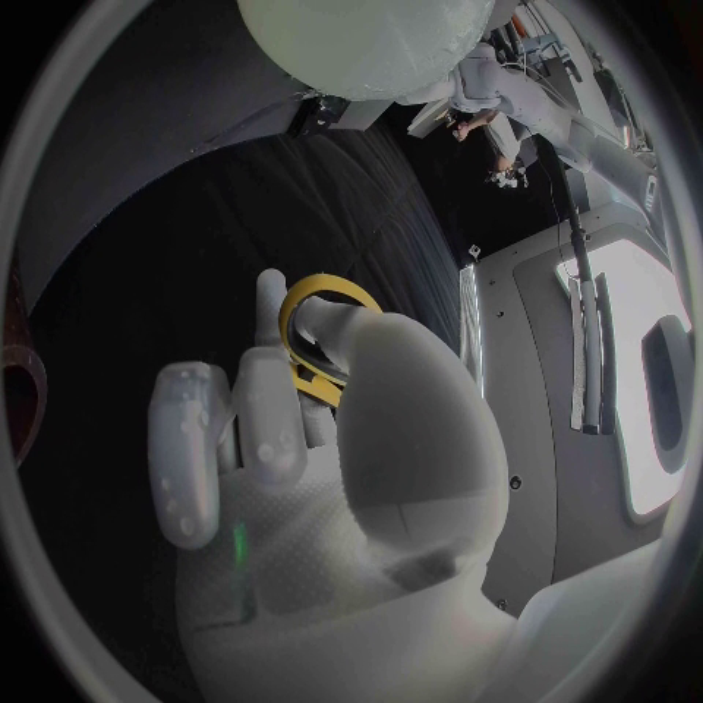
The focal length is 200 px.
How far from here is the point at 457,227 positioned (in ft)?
7.019

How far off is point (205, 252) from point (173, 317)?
0.154 meters

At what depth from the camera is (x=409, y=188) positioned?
1607 millimetres

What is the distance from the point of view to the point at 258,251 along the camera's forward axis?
0.508m

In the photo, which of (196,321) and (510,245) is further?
(510,245)

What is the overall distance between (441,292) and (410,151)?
1.474 m

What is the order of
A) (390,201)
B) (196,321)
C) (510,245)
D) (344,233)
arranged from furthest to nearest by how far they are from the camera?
(510,245) → (390,201) → (344,233) → (196,321)

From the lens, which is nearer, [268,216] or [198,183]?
[198,183]

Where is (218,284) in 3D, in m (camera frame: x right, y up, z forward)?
(-0.314, 0.130, 0.421)

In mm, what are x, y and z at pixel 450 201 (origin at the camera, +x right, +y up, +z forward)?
(1303, 1484, 1985)

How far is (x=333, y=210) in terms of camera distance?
2.522 feet

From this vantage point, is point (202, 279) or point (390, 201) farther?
point (390, 201)

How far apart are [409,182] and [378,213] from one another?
3.393ft

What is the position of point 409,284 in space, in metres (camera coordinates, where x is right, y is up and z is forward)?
(0.396, 0.325, 1.162)

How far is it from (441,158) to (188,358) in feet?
8.909

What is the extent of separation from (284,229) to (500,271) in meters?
2.497

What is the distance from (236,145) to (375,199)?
2.720 feet

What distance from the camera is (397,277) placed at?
106.9 centimetres

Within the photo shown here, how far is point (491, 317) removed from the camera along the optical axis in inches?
66.37

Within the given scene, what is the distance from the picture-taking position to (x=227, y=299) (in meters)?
0.435

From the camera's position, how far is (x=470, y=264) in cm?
232.3

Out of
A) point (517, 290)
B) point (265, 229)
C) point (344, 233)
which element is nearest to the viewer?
point (265, 229)

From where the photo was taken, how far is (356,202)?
0.908 meters
